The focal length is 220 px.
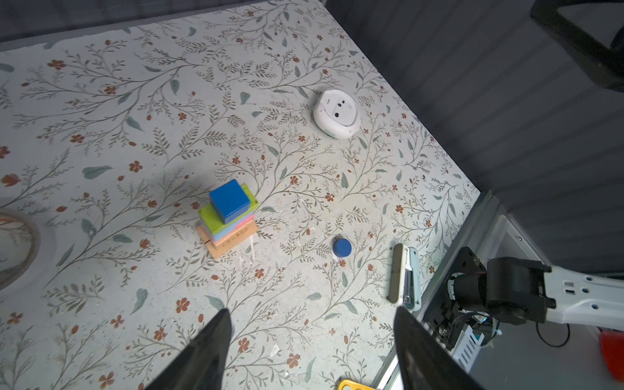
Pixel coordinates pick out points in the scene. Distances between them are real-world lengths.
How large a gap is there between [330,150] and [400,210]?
0.632 feet

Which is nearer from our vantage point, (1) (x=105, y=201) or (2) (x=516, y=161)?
(1) (x=105, y=201)

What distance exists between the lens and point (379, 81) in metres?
0.596

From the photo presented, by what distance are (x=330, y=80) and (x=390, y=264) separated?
1.357 feet

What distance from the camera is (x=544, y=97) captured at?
1.455ft

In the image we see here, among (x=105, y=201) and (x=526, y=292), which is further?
(x=526, y=292)

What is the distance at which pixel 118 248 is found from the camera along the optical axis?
28.8 cm

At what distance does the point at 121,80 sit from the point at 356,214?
460 millimetres

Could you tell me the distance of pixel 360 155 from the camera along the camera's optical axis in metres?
0.488

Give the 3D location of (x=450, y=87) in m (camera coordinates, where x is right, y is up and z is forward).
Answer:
(0.347, 0.253, 0.548)

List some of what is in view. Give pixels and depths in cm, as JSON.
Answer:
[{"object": "dark-blue wooden cube", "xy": [229, 201], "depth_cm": 22.4}]

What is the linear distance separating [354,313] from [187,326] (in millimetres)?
248

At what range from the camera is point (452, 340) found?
1.320 ft

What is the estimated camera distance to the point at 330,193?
16.79 inches

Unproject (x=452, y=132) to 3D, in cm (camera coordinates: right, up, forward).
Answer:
(38.3, 16.0, 59.8)

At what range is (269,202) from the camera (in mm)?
380

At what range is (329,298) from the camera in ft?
1.182
